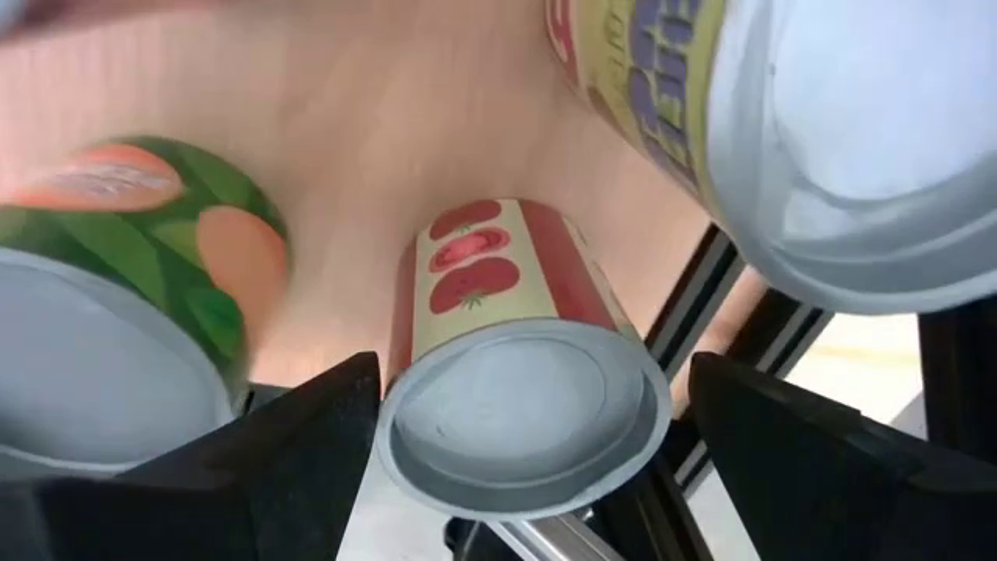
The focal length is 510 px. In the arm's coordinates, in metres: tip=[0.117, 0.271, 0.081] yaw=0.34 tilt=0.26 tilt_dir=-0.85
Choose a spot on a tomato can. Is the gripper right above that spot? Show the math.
Tomato can: at (522, 396)
Spot straight below the gripper: (543, 370)
Offset right in the picture ≈ -0.004 m
Offset up in the picture ≈ -0.008 m
Picture right, in the arm's axes = (cos(yaw), sin(yaw)) = (cos(0.34), sin(0.34)) = (0.943, 0.333)
Picture up, in the arm's axes = (-sin(yaw), cos(yaw)) = (-0.333, 0.943)
Move = offset right * picture right + offset up * picture up = -0.004 * (0.943, 0.333) + (-0.008) * (-0.333, 0.943) = (-0.001, -0.009) m
New position = tip + move = (0.117, 0.271) + (-0.001, -0.009) = (0.116, 0.262) m
Length of the move = sqrt((-0.001)^2 + (-0.009)^2) = 0.009 m
Lined up (within 0.02 m)? 0.009 < 0.02, so yes
